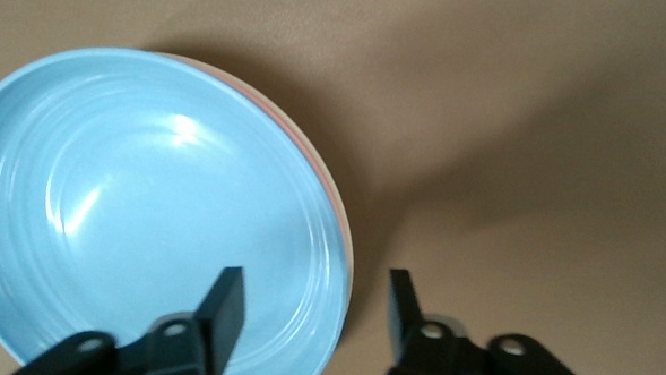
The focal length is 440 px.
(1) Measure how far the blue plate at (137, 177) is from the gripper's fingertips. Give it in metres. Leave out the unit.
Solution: 0.12
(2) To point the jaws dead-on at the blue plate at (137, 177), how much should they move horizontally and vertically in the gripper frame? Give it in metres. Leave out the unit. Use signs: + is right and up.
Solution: -0.10, 0.03
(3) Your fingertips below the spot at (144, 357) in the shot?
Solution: no
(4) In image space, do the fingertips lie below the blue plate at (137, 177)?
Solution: yes
